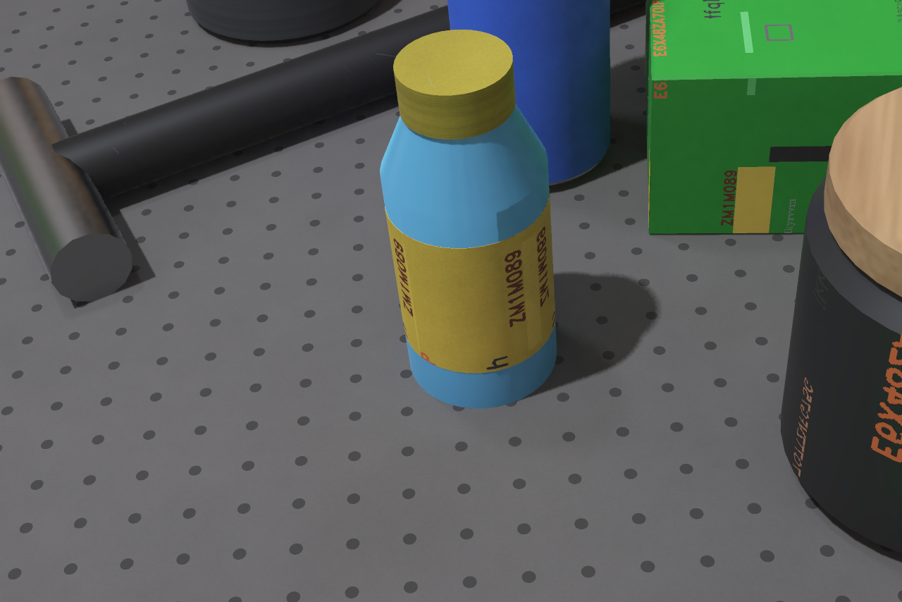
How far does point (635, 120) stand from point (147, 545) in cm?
23.6

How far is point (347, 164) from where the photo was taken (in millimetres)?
467

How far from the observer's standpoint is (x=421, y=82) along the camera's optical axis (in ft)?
1.030

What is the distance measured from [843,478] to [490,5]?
0.586 feet

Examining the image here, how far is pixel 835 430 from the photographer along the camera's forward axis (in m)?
0.310

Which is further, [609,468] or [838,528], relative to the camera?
[609,468]

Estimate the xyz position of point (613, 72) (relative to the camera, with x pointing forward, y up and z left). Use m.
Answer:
(0.495, 0.089, -0.063)

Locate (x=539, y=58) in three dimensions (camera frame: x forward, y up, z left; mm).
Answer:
(406, 77, -28)

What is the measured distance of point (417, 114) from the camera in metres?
0.316

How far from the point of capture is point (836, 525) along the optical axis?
33.3 centimetres

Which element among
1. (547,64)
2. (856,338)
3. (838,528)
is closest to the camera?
(856,338)

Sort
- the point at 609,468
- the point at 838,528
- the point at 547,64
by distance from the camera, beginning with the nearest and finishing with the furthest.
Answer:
the point at 838,528, the point at 609,468, the point at 547,64

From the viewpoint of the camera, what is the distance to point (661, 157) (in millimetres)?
401

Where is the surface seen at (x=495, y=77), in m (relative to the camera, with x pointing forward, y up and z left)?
(0.313, 0.055, -0.011)

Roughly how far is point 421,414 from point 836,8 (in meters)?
0.182

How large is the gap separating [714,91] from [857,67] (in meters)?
0.042

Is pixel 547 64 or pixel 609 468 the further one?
pixel 547 64

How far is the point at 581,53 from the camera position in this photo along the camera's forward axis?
1.348 ft

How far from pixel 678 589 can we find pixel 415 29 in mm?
248

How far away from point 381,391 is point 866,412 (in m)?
0.145

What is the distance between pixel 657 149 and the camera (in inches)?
15.71

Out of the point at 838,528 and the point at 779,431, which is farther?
the point at 779,431

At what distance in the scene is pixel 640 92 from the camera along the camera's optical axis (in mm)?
484
